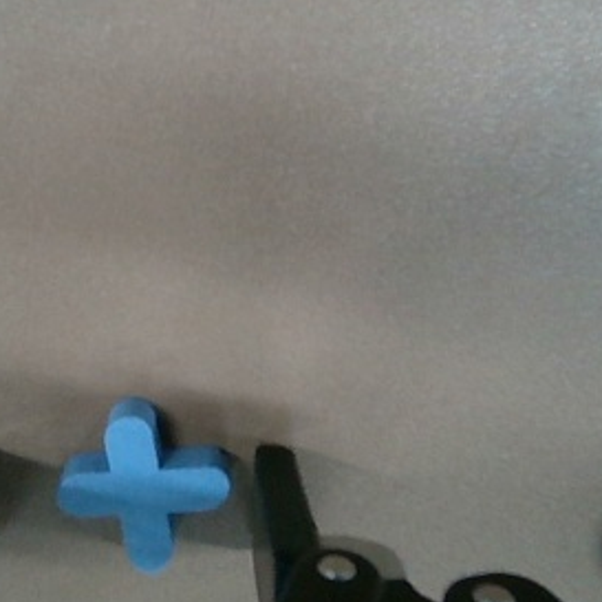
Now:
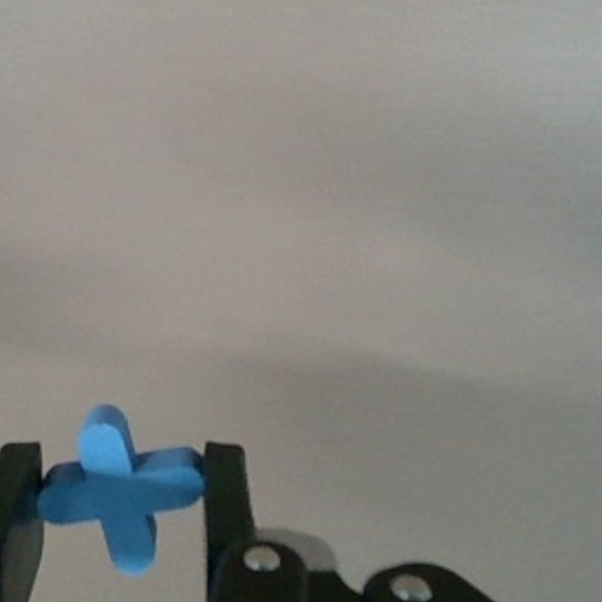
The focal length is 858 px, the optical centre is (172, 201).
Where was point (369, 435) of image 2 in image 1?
[67, 444]
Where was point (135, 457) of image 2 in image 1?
moved
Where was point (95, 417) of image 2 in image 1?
moved
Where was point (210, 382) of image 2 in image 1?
out of view
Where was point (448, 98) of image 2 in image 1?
out of view
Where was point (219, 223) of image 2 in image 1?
out of view
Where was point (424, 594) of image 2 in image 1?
on the gripper
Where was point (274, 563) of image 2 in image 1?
on the gripper
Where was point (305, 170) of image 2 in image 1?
out of view
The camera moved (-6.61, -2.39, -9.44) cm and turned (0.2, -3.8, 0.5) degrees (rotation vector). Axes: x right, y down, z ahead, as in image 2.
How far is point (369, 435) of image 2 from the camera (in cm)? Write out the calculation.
Match in image 1: (67, 444)
Lens distortion: small
Corrected for the turn = (67, 444) rotated by (-0.2, 3.8, -0.5) degrees = (126, 446)
Parallax in x = 126 - 369 = -243 px
Pixels from centre = 126 - 172 = -46 px
Depth = (focal length × move right - pixels from centre × move ahead) / parallax = (858 × (-6.61) - (-46) × (-9.44)) / (-243) = (-5671.38 - 434.24) / (-243) = -6105.62 / (-243) = 25.1 cm
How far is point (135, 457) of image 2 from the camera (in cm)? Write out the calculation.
Match in image 1: it moved, so can't triangulate
Depth by eye ≈ 14.7 cm
